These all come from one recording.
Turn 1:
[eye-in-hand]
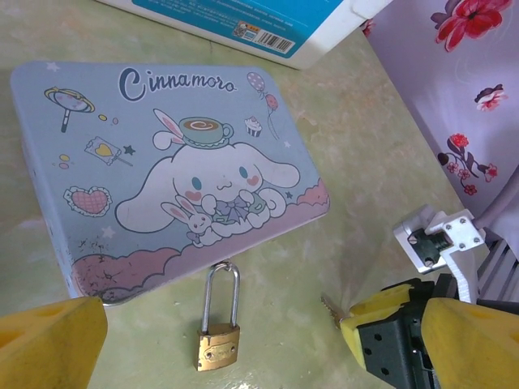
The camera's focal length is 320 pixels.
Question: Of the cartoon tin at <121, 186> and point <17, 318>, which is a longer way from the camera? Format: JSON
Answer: {"value": "cartoon tin at <121, 186>"}

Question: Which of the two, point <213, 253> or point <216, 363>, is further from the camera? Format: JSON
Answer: {"value": "point <216, 363>"}

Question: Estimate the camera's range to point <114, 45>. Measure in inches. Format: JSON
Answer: {"value_in": 11.0}

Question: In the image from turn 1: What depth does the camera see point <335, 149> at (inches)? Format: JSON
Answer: {"value_in": 15.8}

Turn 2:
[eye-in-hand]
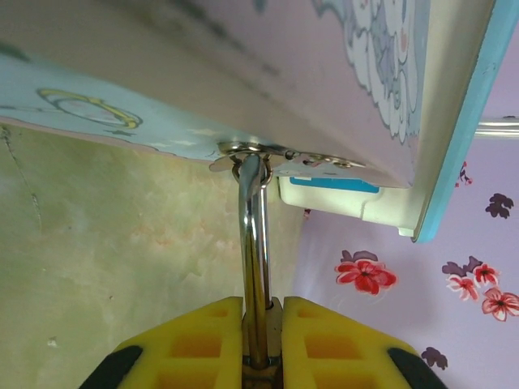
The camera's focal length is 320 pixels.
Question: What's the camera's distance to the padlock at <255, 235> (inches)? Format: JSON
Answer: {"value_in": 2.8}

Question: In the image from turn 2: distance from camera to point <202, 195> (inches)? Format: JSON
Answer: {"value_in": 7.8}

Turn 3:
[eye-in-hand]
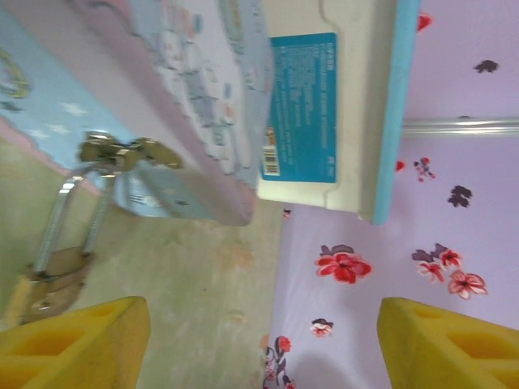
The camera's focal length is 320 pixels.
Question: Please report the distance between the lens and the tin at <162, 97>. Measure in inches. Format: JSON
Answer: {"value_in": 3.6}

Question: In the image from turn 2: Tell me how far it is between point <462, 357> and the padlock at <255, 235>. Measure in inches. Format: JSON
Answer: {"value_in": 26.3}

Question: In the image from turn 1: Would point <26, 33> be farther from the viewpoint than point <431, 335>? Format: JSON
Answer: {"value": true}

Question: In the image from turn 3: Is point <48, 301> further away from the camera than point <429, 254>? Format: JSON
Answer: {"value": false}

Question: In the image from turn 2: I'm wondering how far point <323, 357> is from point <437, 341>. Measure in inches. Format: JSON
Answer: {"value_in": 25.2}

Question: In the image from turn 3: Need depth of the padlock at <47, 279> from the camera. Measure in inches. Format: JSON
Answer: {"value_in": 4.6}

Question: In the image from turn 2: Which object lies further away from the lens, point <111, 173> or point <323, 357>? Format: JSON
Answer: {"value": "point <111, 173>"}

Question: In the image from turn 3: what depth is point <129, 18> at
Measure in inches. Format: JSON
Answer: {"value_in": 3.0}

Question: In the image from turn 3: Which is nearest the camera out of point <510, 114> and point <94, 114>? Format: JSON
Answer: {"value": "point <94, 114>"}

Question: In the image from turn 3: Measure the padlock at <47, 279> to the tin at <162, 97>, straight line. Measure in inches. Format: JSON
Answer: {"value_in": 3.2}

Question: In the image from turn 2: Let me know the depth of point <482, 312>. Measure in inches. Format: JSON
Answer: {"value_in": 22.9}

